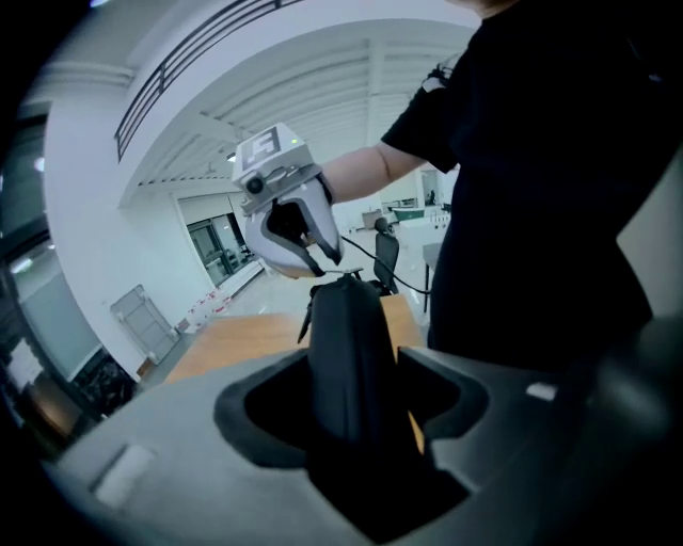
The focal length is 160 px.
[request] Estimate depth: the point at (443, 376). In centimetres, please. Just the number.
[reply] 6.1
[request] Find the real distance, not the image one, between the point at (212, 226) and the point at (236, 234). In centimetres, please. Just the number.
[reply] 70.4
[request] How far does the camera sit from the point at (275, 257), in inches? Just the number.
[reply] 4.7
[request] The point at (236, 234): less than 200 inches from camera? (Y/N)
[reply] Y
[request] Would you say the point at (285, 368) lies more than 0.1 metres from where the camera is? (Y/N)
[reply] N
